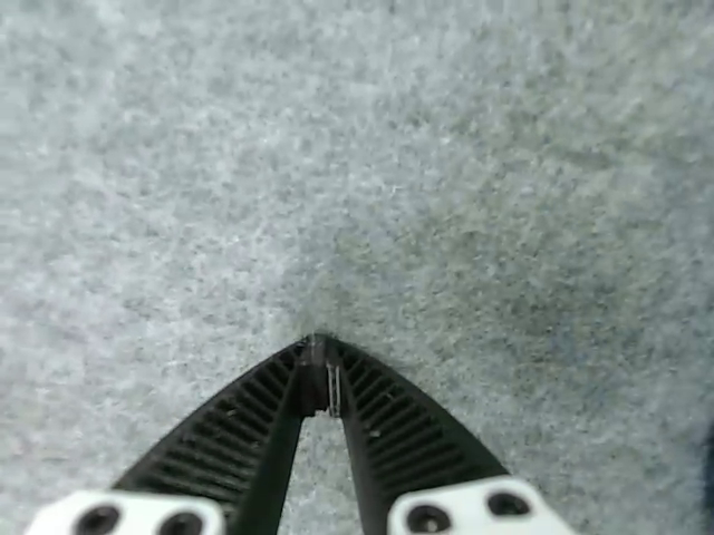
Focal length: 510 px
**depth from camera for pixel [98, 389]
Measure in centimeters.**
12.1cm

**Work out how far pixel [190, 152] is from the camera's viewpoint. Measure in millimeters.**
104mm

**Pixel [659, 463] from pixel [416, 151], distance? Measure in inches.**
4.1in

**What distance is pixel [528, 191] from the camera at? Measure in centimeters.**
10.8cm

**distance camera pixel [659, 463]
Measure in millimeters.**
132mm

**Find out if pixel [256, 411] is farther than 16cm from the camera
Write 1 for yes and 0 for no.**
0

